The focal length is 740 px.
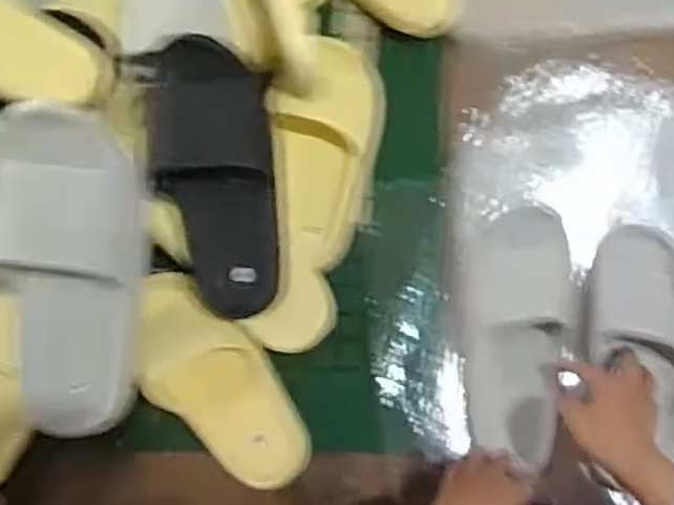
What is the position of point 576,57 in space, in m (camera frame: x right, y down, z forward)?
(0.253, -0.206, 0.756)

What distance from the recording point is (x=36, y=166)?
0.697 metres

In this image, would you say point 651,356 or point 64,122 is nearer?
point 651,356

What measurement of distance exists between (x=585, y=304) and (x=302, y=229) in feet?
0.929

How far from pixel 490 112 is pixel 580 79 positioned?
101 mm

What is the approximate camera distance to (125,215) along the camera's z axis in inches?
28.31

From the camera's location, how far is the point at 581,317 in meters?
0.676

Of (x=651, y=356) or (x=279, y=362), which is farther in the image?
(x=279, y=362)

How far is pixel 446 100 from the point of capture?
80.0 centimetres

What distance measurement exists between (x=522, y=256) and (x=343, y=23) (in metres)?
0.334

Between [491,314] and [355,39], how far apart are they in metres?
0.348

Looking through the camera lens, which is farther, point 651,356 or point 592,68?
point 592,68

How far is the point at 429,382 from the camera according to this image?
0.716 m

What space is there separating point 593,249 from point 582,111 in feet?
0.492

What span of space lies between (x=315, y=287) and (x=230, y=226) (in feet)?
0.318

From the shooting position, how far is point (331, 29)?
844 millimetres

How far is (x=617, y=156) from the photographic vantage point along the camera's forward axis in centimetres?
71.8

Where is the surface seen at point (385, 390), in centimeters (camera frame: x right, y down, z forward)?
(4.9, 13.3, 71.2)

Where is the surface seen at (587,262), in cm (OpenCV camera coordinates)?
(25.0, 1.0, 70.6)

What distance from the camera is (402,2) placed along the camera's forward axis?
0.787m

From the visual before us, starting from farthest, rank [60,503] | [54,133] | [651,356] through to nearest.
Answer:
[60,503] > [54,133] > [651,356]

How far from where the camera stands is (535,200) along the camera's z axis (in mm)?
721

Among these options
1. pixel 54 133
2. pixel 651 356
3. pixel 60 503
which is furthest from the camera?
pixel 60 503
